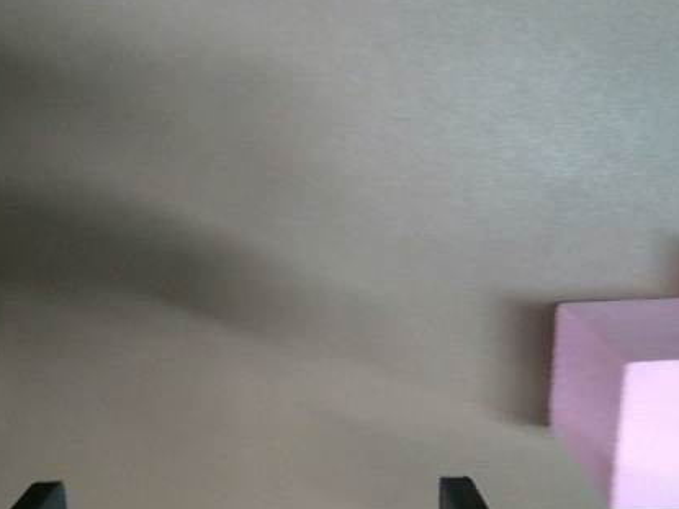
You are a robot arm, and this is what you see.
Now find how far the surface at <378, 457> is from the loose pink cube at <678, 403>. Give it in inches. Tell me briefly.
From the loose pink cube at <678, 403> to the surface at <378, 457> it is 5 in.
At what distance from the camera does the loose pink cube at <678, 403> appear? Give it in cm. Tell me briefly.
The loose pink cube at <678, 403> is at a depth of 23 cm.
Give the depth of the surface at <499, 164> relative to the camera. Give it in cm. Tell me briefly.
The range from the camera to the surface at <499, 164> is 26 cm.
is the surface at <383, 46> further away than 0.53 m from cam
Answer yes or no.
no
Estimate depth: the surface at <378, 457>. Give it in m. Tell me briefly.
The surface at <378, 457> lies at roughly 0.29 m from the camera.
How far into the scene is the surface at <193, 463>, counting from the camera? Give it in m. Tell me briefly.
The surface at <193, 463> sits 0.29 m from the camera.
